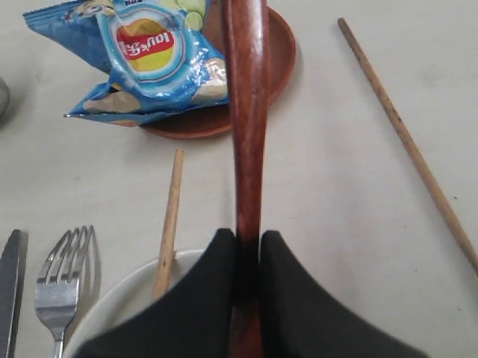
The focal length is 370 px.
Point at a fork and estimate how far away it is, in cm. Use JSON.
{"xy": [57, 291], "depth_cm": 22.4}
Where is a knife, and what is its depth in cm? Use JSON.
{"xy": [13, 256], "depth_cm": 25.1}
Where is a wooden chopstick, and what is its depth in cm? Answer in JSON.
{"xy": [441, 201], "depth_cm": 22.4}
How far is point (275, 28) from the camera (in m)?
0.30
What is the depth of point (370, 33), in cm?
30.1
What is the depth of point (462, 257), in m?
0.21
